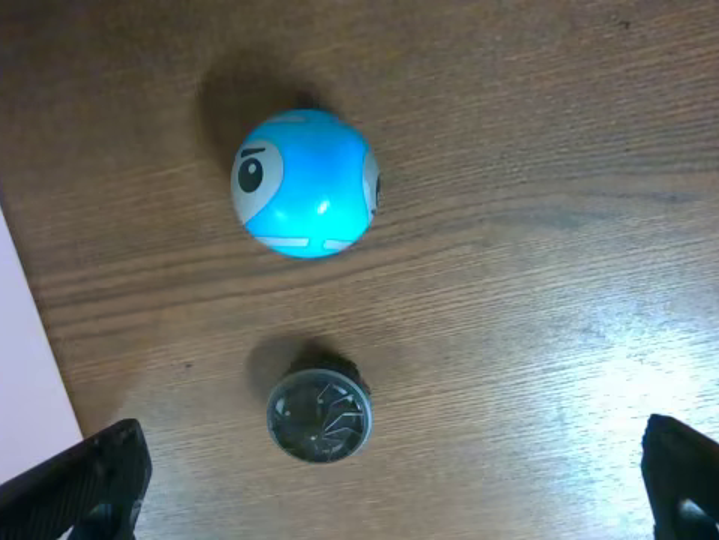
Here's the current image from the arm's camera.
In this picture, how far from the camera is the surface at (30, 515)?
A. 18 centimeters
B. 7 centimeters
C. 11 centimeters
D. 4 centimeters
B
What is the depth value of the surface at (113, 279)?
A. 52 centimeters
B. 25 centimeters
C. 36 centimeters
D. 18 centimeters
B
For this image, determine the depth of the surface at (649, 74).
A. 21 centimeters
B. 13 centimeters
A
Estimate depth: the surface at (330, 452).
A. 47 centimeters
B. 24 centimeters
B
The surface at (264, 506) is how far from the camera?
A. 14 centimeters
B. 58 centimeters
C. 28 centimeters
C
